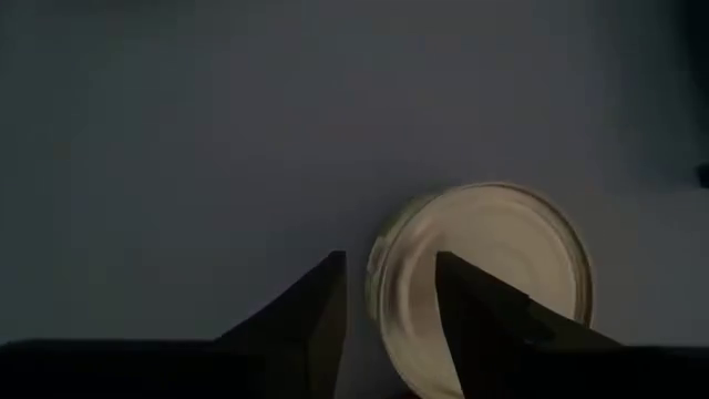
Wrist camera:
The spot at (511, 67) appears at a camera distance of 0.167 m.
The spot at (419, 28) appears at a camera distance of 0.161 m.
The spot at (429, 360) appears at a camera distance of 0.119 m.
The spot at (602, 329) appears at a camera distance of 0.170 m.
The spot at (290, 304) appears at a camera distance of 0.069 m.
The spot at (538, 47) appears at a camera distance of 0.170 m.
